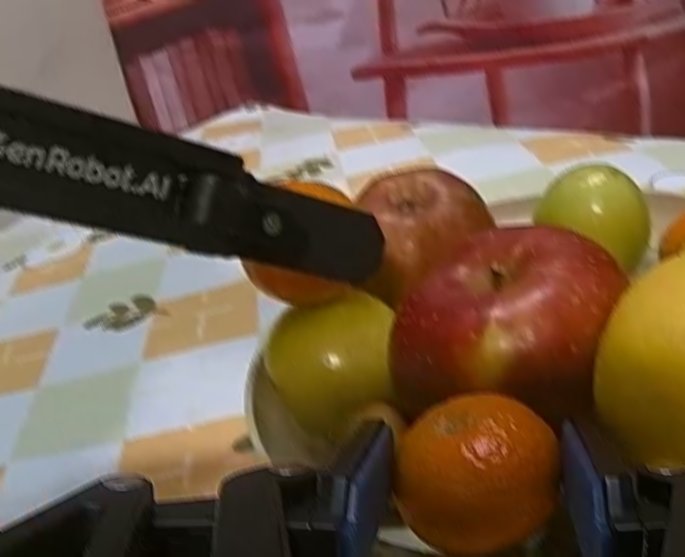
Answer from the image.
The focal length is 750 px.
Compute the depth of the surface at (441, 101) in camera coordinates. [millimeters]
909 mm
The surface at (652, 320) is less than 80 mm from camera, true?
no
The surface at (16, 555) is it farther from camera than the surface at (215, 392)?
no
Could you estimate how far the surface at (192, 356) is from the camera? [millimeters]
321 mm
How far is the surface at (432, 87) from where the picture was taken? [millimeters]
900 mm
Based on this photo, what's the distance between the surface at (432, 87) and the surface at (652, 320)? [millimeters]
793 mm
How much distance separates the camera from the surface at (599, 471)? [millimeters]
104 mm
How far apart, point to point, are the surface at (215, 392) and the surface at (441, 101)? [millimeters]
692 mm
